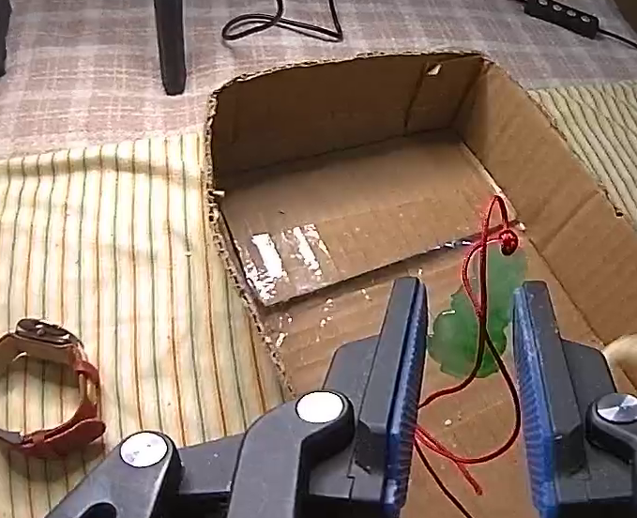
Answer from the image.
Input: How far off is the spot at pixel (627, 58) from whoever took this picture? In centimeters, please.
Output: 43.1 cm
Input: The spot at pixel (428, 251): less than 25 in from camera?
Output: yes
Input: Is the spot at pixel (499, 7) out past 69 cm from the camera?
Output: no
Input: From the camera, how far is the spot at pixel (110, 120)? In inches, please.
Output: 12.7 in
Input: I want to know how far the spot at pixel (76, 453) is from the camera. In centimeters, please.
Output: 22.6 cm
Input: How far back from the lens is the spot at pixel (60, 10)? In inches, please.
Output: 14.5 in
